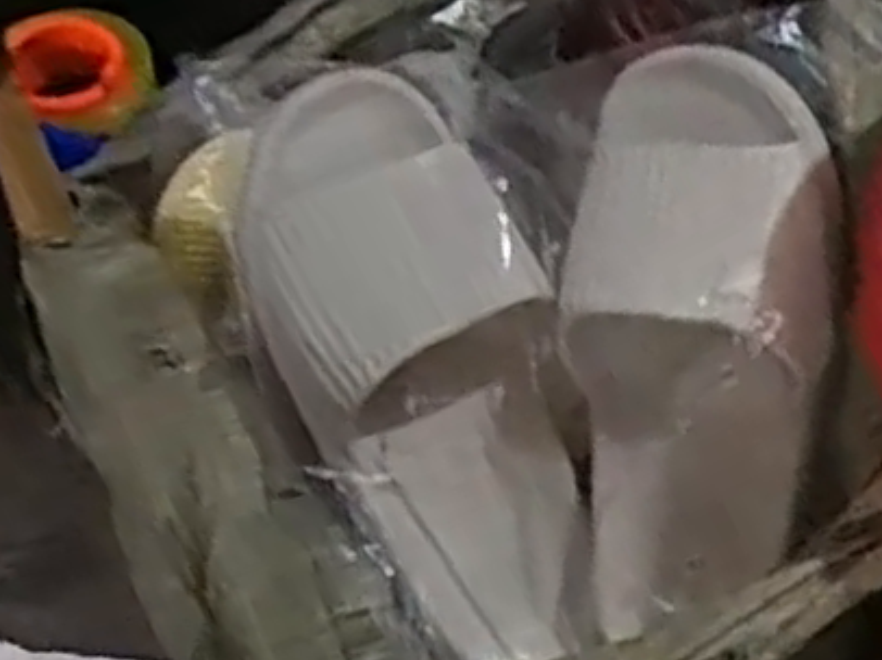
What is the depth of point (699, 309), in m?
0.56
